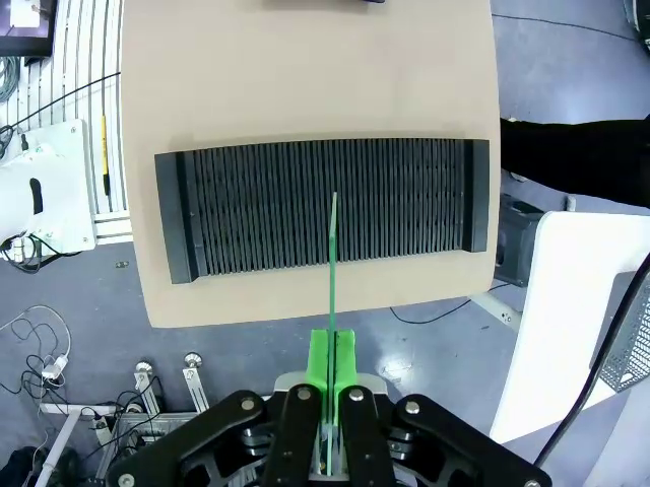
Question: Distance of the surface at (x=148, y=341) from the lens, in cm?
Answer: ~144.2 cm

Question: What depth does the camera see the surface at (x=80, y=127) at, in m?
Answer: ~0.532 m

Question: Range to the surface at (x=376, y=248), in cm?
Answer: ~53.8 cm

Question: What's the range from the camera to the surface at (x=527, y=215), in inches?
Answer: ~47.2 in

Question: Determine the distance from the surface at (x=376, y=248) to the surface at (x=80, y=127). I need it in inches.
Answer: ~22.4 in

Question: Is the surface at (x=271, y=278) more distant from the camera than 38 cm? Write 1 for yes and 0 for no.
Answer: 1

